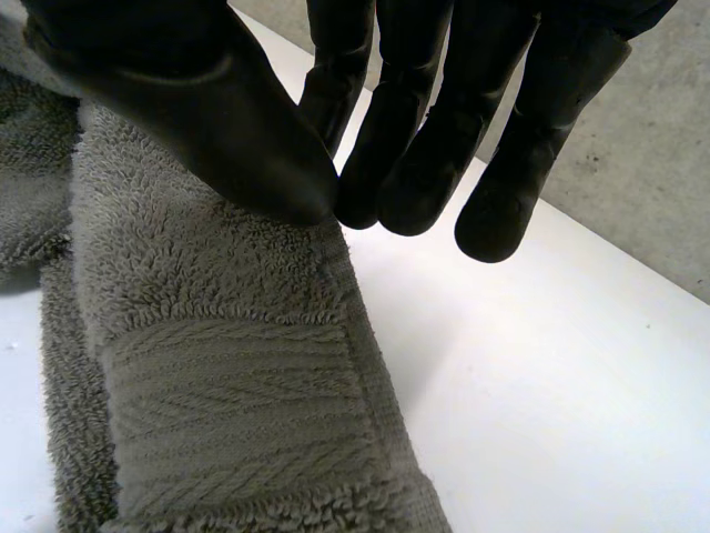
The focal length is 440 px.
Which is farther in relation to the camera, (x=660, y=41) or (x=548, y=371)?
(x=660, y=41)

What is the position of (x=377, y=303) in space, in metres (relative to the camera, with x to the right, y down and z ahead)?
(0.016, 0.025, 0.269)

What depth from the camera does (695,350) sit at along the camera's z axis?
1.301ft

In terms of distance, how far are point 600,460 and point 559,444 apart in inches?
1.00

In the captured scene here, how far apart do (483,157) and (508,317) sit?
1.210 ft

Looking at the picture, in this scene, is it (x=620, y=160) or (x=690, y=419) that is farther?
(x=620, y=160)

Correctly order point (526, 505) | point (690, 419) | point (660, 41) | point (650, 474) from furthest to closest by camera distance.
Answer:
point (660, 41)
point (690, 419)
point (650, 474)
point (526, 505)

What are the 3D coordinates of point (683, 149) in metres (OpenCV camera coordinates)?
(0.384, -0.131, 0.499)

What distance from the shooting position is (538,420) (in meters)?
0.240

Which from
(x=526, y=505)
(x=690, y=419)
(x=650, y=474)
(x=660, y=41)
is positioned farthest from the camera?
(x=660, y=41)

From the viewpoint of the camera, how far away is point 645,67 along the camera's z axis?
49.4 centimetres

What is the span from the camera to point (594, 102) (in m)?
0.531

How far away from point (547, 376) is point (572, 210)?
38.1 cm

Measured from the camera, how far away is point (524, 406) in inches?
9.64

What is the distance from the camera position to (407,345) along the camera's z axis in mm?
249

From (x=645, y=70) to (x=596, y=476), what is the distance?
47.6cm

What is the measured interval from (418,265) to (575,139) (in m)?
0.369

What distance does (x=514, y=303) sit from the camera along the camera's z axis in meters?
0.330

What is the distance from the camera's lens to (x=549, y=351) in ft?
0.973

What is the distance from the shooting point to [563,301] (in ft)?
1.205

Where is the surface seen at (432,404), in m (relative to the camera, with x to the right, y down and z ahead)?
(0.041, 0.072, 0.222)

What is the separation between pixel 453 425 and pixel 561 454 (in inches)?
2.52

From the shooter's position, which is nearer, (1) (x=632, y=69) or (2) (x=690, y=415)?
(2) (x=690, y=415)
